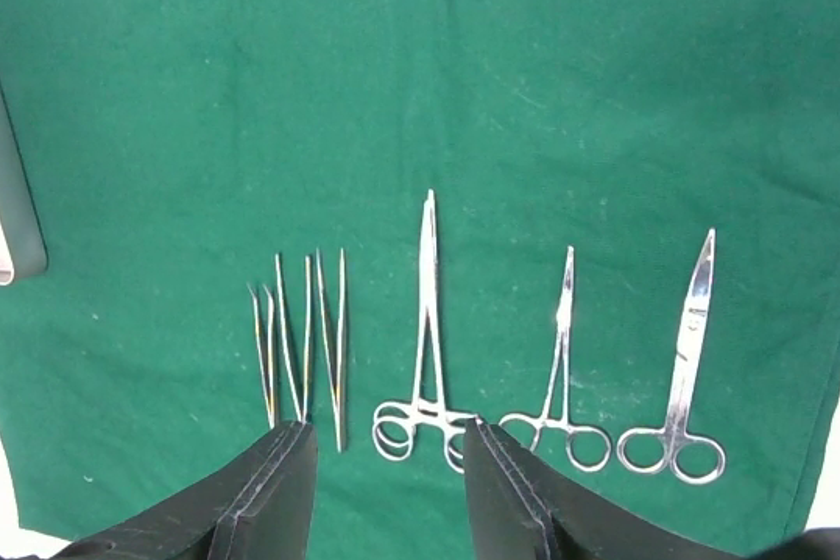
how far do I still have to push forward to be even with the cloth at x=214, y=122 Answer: 24.1 cm.
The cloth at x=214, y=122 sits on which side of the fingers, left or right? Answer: Left, judging by the image.
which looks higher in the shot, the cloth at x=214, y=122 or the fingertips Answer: In the shot, the cloth at x=214, y=122 appears higher than the fingertips.
